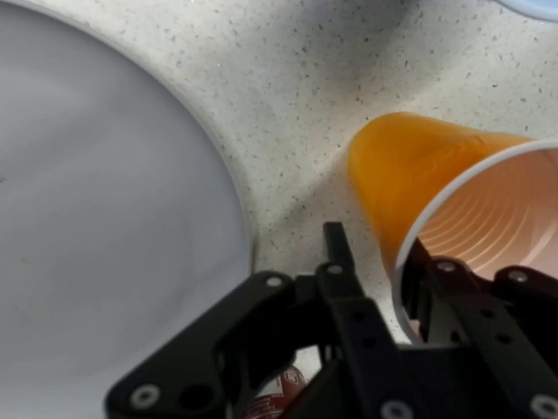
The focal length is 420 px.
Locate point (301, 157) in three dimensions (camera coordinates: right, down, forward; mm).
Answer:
(13, -30, 244)

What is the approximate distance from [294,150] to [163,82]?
0.080 meters

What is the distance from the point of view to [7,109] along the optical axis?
207 millimetres

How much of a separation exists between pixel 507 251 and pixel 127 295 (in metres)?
0.212

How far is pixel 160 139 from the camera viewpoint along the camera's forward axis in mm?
221

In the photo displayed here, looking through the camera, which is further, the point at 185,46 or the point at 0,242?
the point at 0,242

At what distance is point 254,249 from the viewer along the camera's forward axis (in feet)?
0.871

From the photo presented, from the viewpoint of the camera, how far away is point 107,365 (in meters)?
0.283

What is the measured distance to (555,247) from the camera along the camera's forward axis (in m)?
0.177

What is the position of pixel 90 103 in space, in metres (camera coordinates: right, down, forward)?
(-0.092, -0.052, 0.210)

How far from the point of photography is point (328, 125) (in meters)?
0.238

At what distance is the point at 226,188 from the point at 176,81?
6.1 centimetres

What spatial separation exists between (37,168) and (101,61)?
67mm

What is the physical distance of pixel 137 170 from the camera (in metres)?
0.228

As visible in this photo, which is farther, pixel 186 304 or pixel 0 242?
pixel 186 304

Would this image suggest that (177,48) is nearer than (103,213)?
Yes

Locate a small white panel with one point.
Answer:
(271, 387)

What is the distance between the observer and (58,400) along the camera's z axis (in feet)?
0.938
